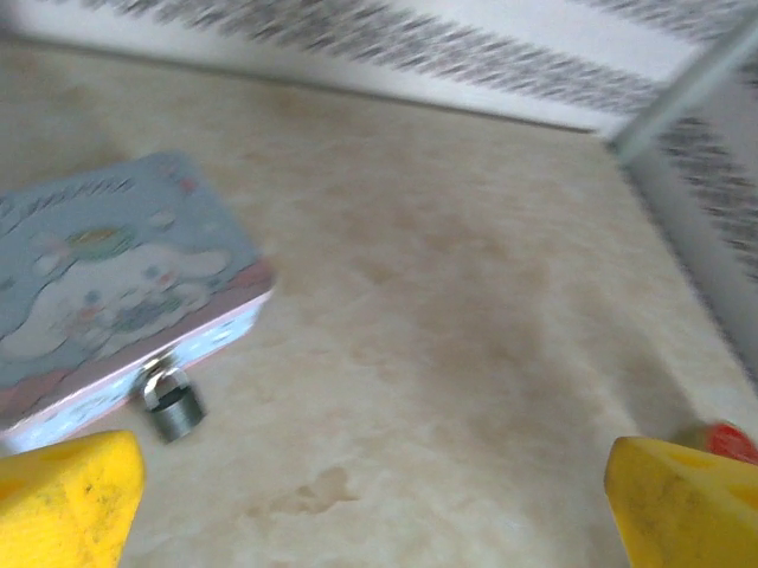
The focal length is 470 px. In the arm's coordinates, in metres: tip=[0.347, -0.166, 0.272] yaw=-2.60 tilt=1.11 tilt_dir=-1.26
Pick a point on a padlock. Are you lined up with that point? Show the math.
Padlock: at (175, 405)
Going straight down, the gripper lands at: (202, 553)
Offset right in the picture ≈ -0.036 m
Offset up in the picture ≈ 0.080 m
Picture right, in the arm's axes = (cos(yaw), sin(yaw)) = (cos(-2.60), sin(-2.60)) = (-0.857, -0.516)
Picture up, in the arm's axes = (-sin(yaw), cos(yaw)) = (0.516, -0.857)
Move = offset right × picture right + offset up × picture up = -0.036 × (-0.857, -0.516) + 0.080 × (0.516, -0.857) = (0.072, -0.050) m
Goal = tip + move = (0.347, -0.166) + (0.072, -0.050) = (0.419, -0.216) m
Length of the move = √(0.072² + (-0.050)²) = 0.088 m
Lined up (within 0.02 m)? 0.088 ≥ 0.02, so no
